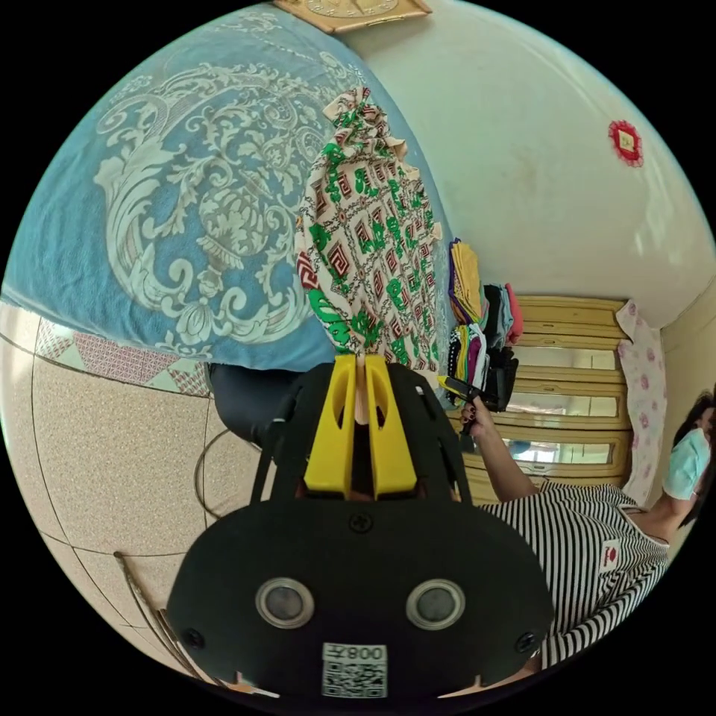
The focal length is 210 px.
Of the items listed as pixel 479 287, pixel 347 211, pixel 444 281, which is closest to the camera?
pixel 347 211

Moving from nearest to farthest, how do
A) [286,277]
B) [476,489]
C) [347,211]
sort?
1. [286,277]
2. [347,211]
3. [476,489]

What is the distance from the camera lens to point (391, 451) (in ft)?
0.233

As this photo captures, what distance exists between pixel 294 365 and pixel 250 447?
0.895 meters

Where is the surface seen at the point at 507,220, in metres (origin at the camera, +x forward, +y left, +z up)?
(1.142, -1.109, 1.095)

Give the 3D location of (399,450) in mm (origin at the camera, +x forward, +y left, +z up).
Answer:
(71, -13, -31)

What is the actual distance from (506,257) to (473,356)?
3.706 feet

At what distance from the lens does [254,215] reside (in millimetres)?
205

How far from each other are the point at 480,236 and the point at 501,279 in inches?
26.44

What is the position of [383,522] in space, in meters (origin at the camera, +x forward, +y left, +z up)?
(0.047, -0.006, -0.043)

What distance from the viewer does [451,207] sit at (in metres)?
1.217

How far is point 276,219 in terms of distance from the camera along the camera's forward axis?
233 mm

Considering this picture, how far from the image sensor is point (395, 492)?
0.199ft

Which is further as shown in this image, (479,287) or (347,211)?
(479,287)

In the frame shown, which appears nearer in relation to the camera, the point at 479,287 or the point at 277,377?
the point at 277,377

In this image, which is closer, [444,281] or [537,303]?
[444,281]

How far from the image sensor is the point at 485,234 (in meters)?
1.357

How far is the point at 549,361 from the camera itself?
5.862ft

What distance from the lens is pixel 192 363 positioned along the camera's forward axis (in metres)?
0.720

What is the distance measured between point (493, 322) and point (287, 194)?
192.2 centimetres

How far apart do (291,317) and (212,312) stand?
0.103 meters

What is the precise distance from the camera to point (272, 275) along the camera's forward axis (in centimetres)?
24.0
